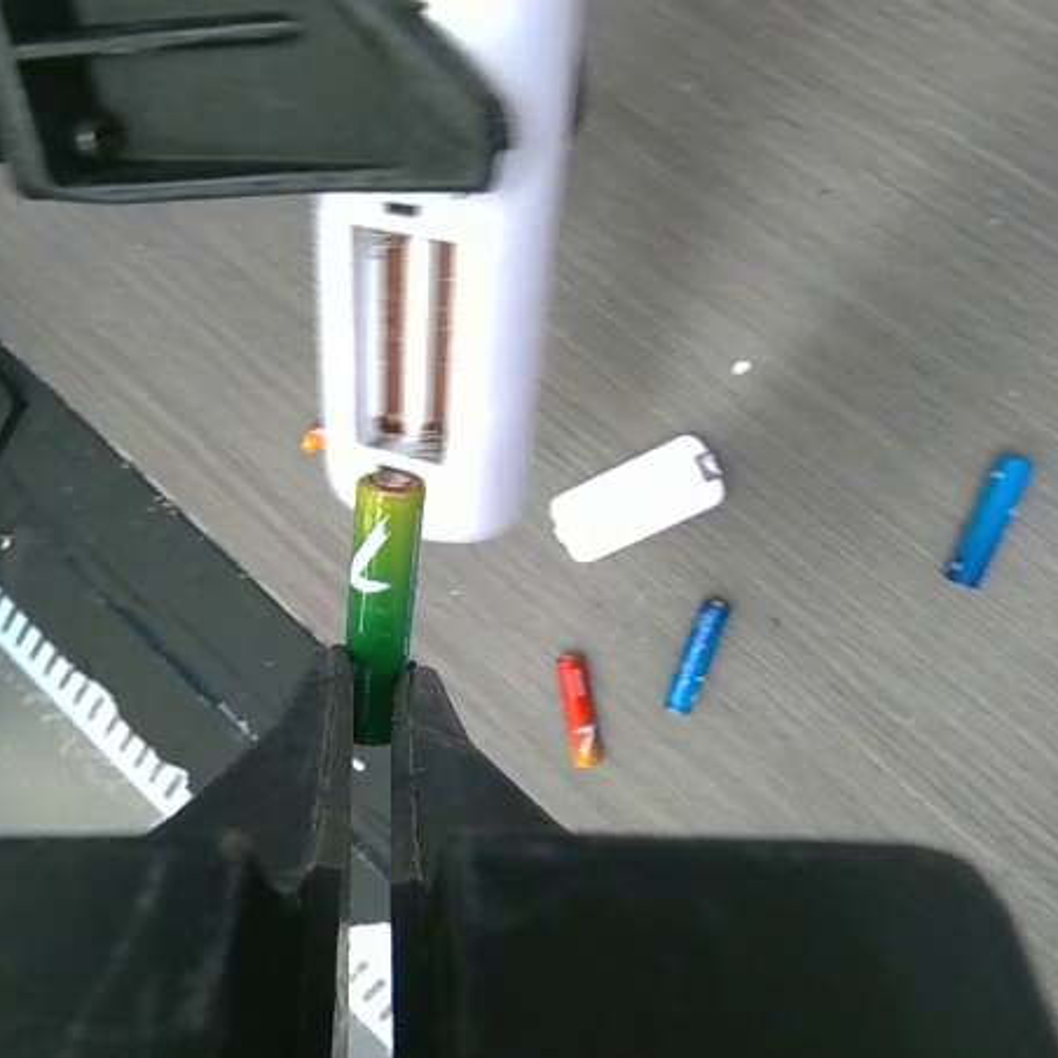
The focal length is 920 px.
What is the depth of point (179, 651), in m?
0.43
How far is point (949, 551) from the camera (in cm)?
29.8
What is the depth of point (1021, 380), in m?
0.28
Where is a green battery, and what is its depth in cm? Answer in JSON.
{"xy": [387, 497], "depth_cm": 12.9}
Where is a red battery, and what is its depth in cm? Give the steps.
Pixel: (586, 750)
Opposite edges: (569, 653), (588, 766)
Apparent size = √((588 − 569)² + (766 − 653)²) = 115 px
Real size ≈ 4.4 cm
Distance from the camera = focal length × real size ÷ apparent size = 920 × 4.4 ÷ 115 = 35.2 cm
